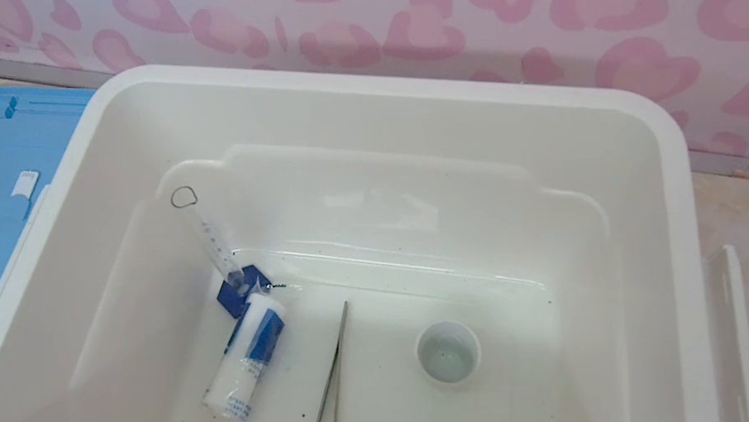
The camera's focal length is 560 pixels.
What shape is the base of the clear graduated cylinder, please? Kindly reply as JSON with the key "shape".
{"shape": "hexagonal"}
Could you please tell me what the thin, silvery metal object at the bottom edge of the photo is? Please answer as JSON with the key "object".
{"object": "tweezers"}
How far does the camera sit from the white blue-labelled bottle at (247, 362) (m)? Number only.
0.394
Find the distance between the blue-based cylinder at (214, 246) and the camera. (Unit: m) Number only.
0.446
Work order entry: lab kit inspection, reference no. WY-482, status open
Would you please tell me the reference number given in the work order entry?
It is WY-482.
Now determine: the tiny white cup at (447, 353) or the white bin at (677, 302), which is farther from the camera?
tiny white cup
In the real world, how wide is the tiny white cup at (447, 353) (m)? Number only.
0.046
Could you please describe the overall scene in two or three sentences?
A large white plastic tub holds a few items, including a clear graduated cylinder with a blue base, a white bottle with blue markings, metal tweezers and a small round cup. Behind the tub is a pink patterned surface, and something blue lies to its left.
